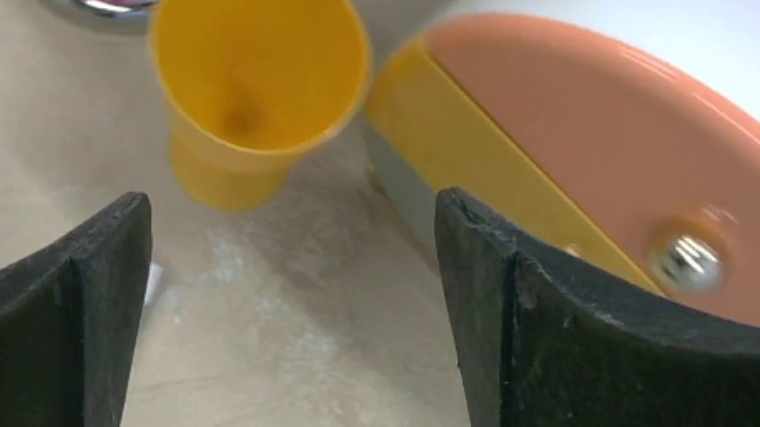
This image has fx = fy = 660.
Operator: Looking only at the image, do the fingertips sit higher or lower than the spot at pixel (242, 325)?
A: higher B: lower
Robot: A: higher
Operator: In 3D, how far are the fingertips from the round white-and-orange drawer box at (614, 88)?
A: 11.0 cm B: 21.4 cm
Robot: A: 11.0 cm
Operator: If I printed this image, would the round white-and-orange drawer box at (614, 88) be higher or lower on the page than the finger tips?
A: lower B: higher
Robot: B: higher
